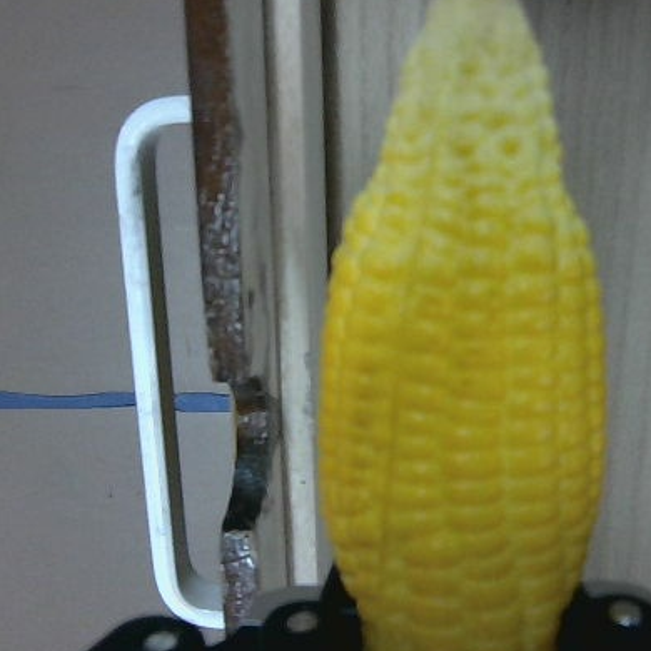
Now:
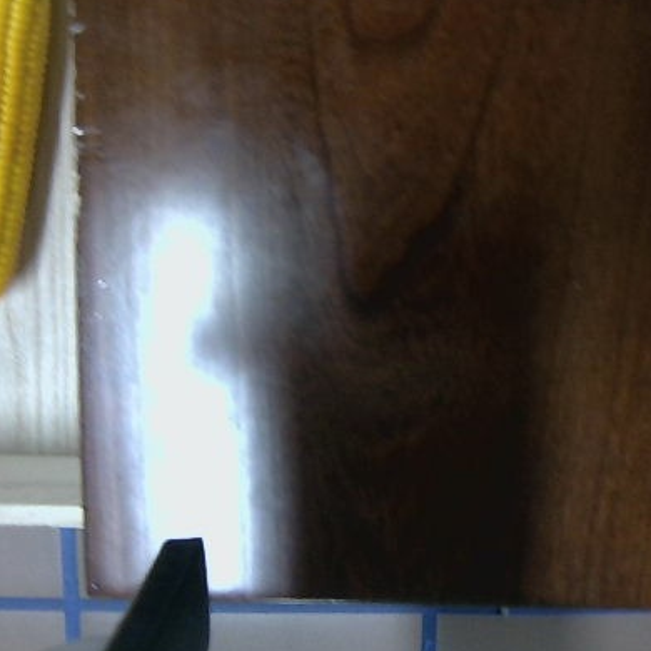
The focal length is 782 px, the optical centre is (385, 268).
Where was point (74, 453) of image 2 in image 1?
out of view
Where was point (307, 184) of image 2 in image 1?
out of view
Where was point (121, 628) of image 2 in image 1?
on the gripper
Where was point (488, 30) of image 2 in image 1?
out of view
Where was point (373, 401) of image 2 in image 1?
out of view
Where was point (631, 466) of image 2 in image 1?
out of view
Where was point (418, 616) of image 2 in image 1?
out of view
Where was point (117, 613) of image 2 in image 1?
out of view
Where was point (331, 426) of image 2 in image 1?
out of view
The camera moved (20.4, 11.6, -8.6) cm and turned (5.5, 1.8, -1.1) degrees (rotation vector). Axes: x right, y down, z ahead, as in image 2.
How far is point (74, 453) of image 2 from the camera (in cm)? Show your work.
In image 1: out of view, so can't triangulate
Estimated depth: about 40.5 cm
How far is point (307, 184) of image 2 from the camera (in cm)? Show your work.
In image 1: out of view, so can't triangulate
Estimated depth: about 27.5 cm
